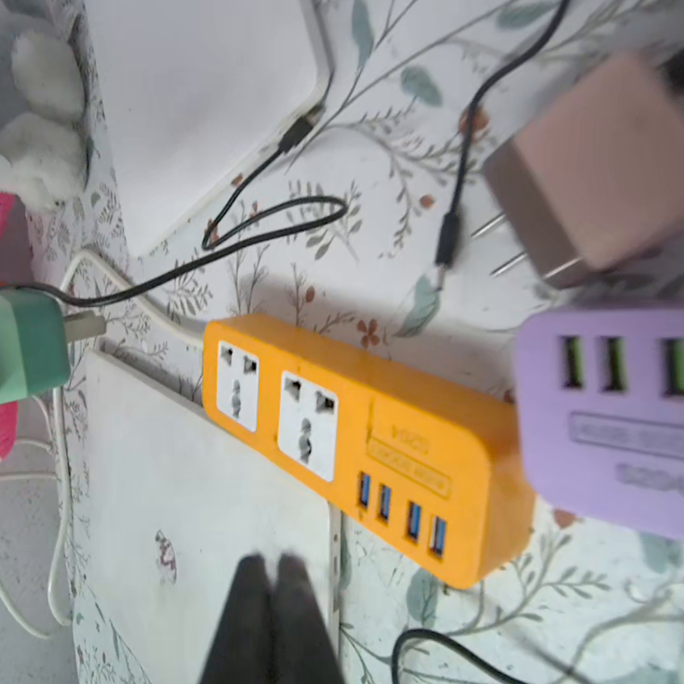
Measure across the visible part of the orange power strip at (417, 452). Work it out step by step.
Physical size: about 15.0 cm
Edges: (225, 319), (531, 531)
Size in pixels = sqrt((531 - 225)^2 + (531 - 319)^2) = 372 px
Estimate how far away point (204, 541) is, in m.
0.33
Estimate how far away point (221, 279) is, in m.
0.32
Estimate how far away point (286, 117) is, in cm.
24.5
